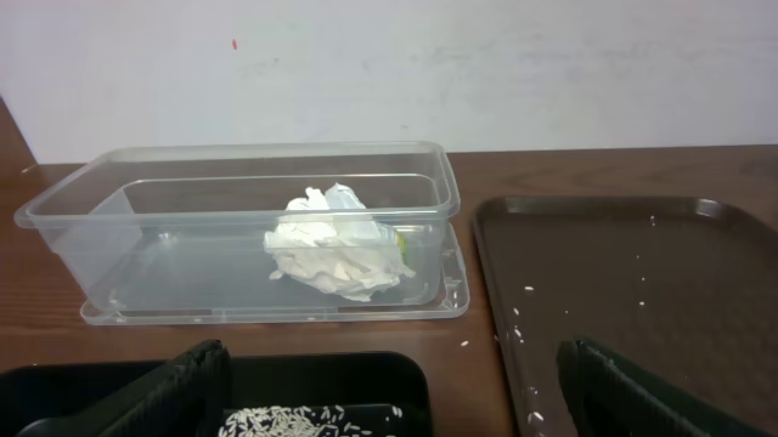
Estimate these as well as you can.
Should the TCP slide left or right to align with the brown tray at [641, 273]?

Right, I think.

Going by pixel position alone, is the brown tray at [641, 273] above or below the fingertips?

The brown tray at [641, 273] appears above the fingertips in the camera image.

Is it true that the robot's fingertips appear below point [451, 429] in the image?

No.

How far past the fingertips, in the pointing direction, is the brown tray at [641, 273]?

Around 23.1 centimeters forward.

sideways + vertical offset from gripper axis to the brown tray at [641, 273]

Go 22.9 centimeters right and 13.1 centimeters down.

